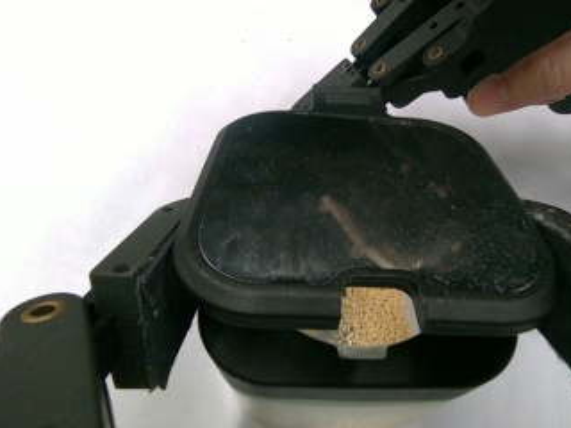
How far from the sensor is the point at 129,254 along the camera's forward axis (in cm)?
7.5

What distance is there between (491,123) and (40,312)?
26.4 cm

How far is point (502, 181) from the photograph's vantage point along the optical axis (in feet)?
0.281

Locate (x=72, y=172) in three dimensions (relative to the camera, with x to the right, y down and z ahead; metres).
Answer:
(-0.113, -0.022, 0.214)

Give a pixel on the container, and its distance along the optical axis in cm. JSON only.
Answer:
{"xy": [364, 268], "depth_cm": 6.9}

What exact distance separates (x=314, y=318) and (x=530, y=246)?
1.80 inches

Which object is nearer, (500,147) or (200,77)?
(500,147)

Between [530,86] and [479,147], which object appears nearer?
[479,147]

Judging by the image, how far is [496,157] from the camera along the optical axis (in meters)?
0.231

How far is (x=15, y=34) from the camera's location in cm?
28.0

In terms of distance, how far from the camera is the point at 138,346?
7.1 centimetres

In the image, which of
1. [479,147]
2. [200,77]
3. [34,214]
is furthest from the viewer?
[200,77]

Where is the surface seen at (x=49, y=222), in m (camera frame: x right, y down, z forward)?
(-0.114, 0.004, 0.196)

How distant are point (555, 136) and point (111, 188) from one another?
0.902 feet

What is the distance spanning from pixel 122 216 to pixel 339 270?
0.160 m

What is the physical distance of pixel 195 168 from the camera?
8.62 inches

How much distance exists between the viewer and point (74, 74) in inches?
10.23

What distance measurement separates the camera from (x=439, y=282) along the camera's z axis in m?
0.067
